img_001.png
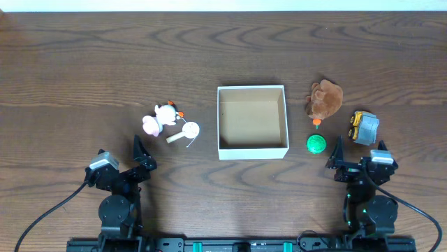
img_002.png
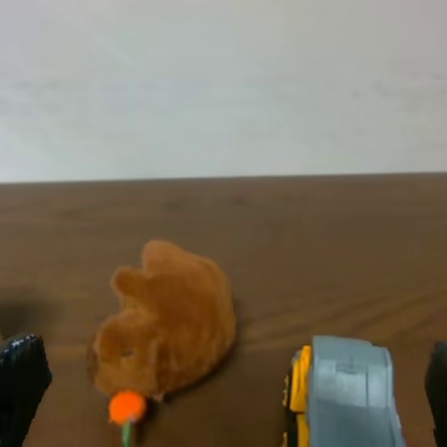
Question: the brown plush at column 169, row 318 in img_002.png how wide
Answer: roughly 87 mm

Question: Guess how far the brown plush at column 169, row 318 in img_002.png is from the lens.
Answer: roughly 263 mm

